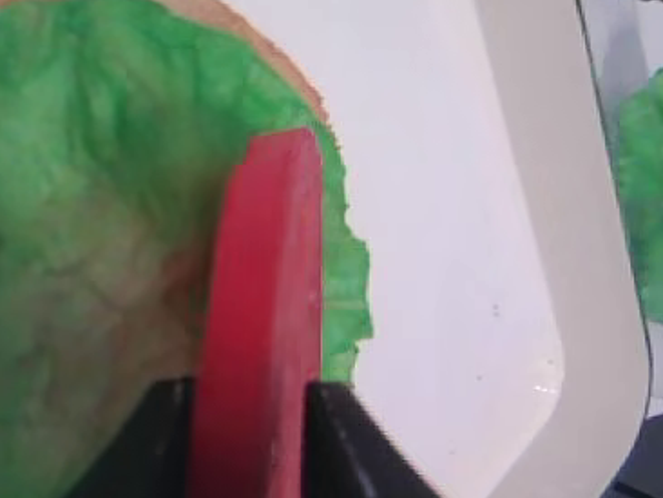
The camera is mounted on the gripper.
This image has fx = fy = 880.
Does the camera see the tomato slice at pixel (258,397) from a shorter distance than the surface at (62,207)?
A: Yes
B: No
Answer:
A: Yes
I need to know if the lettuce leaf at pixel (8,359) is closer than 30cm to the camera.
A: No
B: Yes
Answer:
B: Yes
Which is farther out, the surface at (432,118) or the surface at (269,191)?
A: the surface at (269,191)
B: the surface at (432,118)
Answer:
B: the surface at (432,118)
